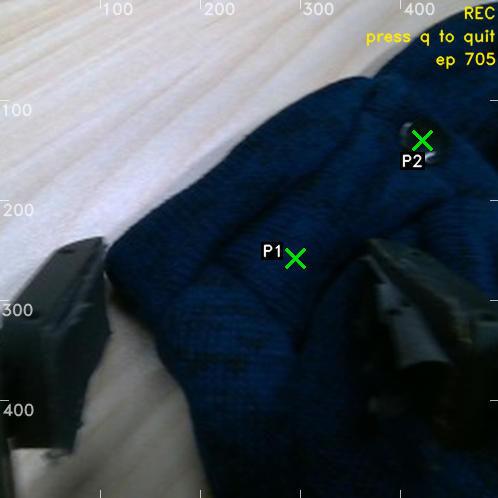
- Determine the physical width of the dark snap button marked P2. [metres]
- about 0.01 m
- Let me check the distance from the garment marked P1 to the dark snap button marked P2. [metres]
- about 0.04 m
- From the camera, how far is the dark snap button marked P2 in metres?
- about 0.10 m
